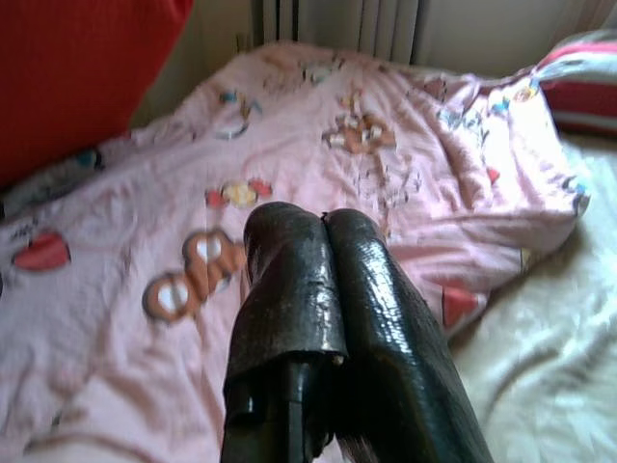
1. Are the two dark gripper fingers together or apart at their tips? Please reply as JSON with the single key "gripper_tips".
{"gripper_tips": "together"}
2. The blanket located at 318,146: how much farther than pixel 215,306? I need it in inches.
14.8
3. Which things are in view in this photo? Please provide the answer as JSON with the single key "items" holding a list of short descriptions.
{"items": ["printed fabric cover", "dark gripper fingers", "red object at the upper left", "striped item at the upper right", "pale fabric at the lower right"]}
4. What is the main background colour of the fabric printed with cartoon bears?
Pink
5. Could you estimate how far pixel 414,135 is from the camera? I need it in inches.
33.7
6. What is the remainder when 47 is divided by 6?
Five
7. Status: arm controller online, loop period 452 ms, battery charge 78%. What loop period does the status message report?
The reported loop period is 452 ms.
